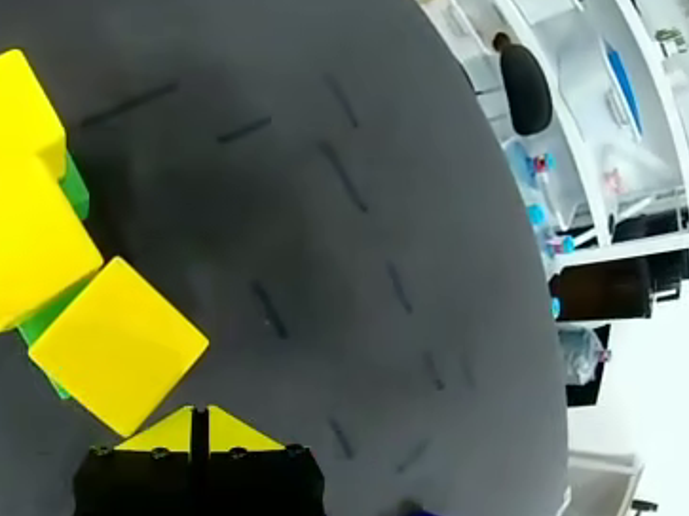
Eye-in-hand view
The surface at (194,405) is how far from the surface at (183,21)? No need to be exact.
I'd say 20 cm.

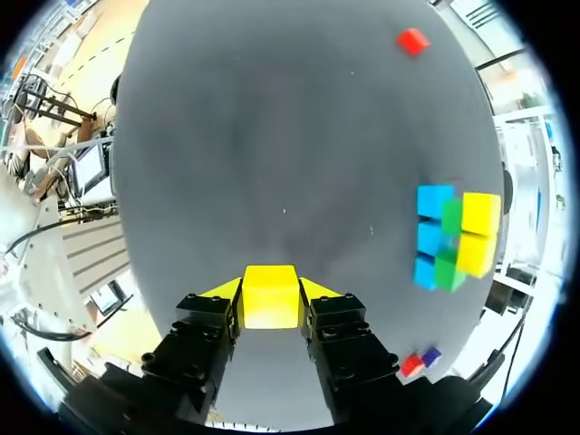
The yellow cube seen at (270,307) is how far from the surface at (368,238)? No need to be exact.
I'd say 11 cm.

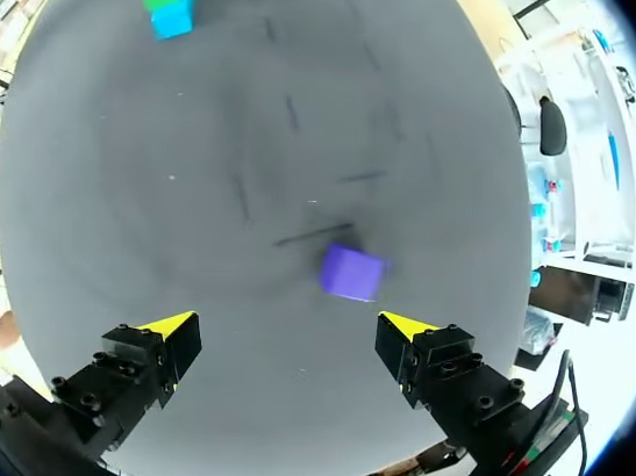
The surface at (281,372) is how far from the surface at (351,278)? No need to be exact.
I'd say 10 cm.

